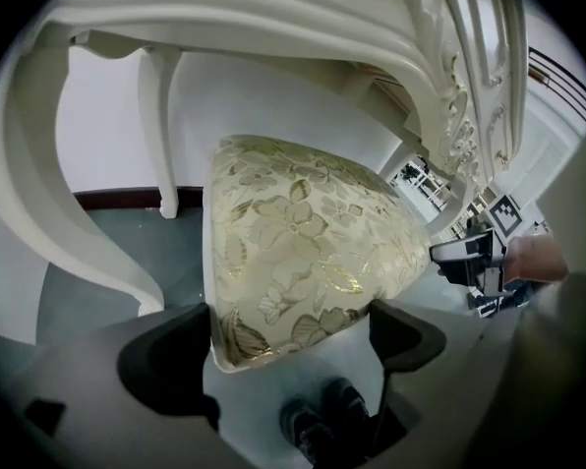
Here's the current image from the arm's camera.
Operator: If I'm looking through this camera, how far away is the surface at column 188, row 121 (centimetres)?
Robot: 31.7 cm
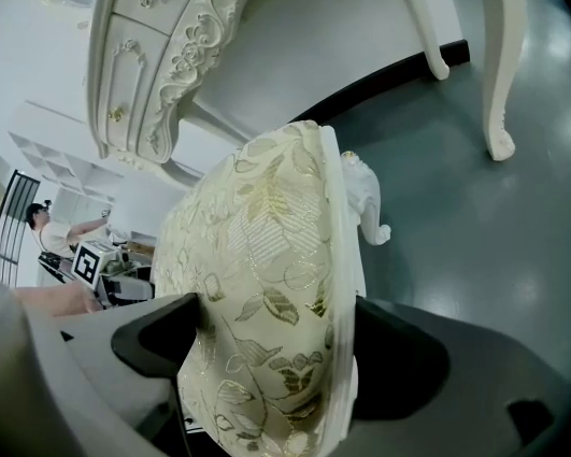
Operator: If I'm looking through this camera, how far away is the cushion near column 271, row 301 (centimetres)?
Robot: 6.5 cm
